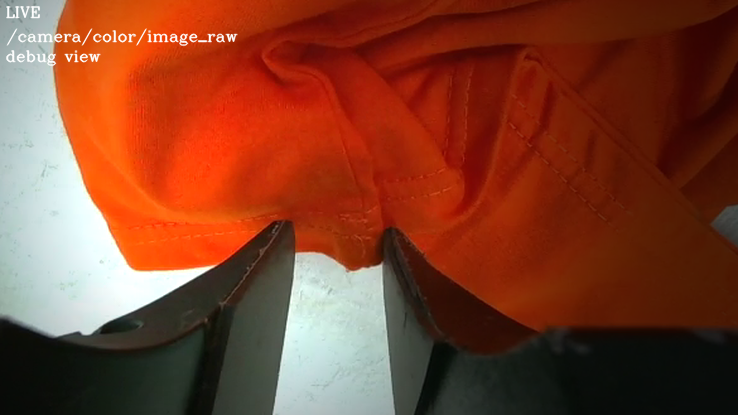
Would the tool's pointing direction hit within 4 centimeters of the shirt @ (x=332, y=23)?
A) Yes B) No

B) No

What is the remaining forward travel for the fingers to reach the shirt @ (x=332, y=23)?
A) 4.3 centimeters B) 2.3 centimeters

B) 2.3 centimeters

